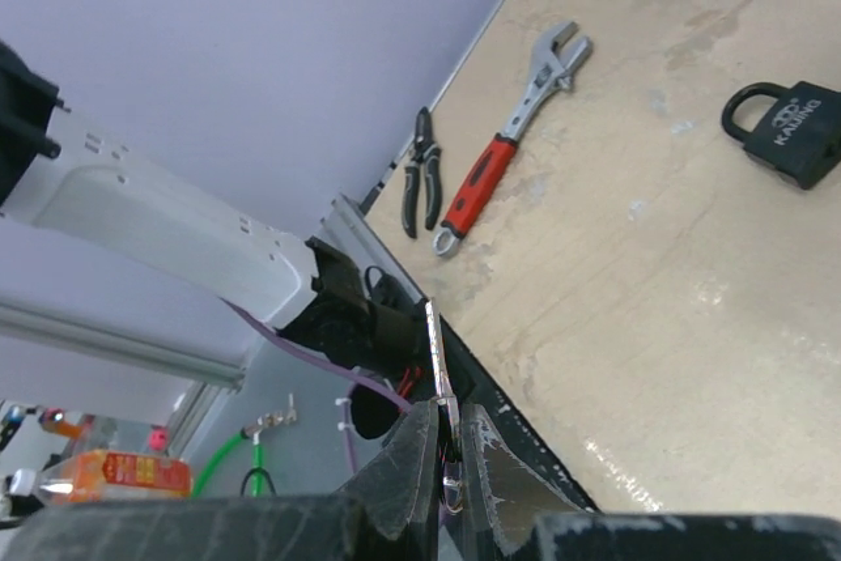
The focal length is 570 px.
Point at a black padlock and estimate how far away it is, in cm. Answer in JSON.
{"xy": [814, 124], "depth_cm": 33.3}
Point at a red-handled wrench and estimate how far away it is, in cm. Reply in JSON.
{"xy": [555, 64], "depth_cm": 52.7}
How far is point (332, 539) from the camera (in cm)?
3.2
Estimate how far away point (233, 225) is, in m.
0.400
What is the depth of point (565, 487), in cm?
40.6
